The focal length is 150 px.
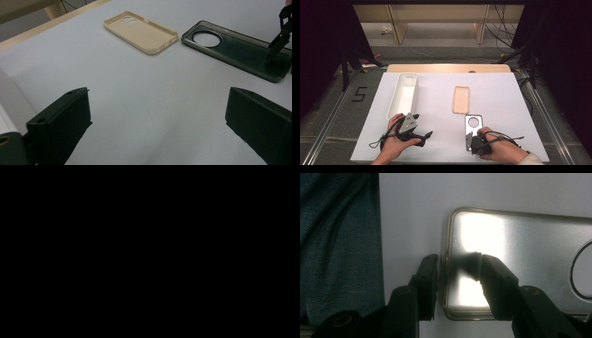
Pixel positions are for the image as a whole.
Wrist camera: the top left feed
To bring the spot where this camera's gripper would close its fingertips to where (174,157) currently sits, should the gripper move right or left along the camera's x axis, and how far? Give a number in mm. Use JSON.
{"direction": "right", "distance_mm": 21}

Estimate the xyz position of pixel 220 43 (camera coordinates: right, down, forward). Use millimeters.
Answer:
(138, -72, 275)

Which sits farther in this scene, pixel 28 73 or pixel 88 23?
pixel 88 23

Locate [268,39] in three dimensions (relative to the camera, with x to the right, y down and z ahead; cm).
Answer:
(23.1, -8.2, 27.8)

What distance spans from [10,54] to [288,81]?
497 millimetres

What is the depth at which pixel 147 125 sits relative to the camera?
0.183 metres

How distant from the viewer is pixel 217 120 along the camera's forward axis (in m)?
0.181

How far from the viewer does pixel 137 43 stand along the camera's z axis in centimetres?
28.3

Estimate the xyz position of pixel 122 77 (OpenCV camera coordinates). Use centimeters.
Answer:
(-3.7, -0.9, 24.0)

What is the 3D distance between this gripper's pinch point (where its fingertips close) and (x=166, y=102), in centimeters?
9.4

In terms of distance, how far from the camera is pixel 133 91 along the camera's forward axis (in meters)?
0.219

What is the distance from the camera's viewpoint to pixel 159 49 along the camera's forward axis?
272 millimetres

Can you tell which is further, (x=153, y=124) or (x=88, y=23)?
(x=88, y=23)

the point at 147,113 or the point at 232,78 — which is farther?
the point at 232,78

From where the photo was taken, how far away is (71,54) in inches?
11.38

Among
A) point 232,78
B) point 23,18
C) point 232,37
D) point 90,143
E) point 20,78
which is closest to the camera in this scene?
point 90,143

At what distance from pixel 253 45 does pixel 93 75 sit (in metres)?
0.284

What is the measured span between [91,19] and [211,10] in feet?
0.991

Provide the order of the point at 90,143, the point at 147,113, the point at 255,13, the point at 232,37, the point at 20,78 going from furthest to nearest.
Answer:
the point at 255,13 > the point at 232,37 > the point at 20,78 > the point at 147,113 > the point at 90,143

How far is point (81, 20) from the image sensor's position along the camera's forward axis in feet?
1.252

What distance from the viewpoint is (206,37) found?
0.971 feet

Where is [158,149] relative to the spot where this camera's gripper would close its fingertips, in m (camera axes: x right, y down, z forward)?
(0.005, 0.066, 0.050)

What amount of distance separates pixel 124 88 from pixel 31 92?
0.148 m

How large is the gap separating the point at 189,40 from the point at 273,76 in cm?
14.0

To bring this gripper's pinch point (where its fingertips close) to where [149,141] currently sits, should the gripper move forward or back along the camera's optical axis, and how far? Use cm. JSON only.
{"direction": "forward", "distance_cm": 5.7}

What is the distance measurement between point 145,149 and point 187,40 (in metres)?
0.209

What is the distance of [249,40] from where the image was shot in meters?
0.274
